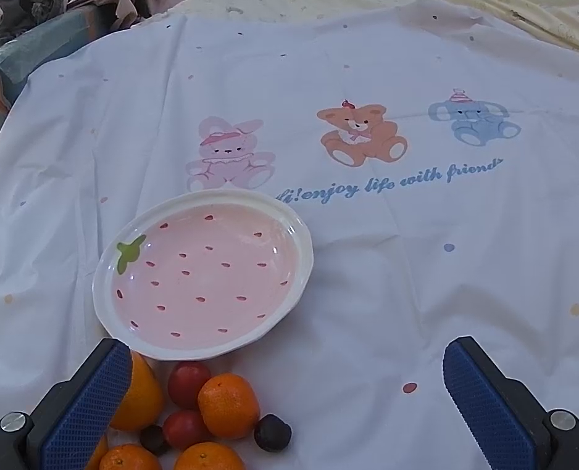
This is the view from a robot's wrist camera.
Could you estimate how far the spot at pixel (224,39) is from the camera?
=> 71.5 centimeters.
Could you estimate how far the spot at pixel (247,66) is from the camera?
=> 62.1 centimeters.
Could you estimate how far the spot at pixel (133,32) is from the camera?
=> 74.0 centimeters.
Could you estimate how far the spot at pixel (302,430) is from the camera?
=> 22.3 centimeters.
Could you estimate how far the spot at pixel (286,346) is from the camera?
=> 27.1 centimeters.
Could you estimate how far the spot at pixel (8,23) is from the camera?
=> 61.3 centimeters.
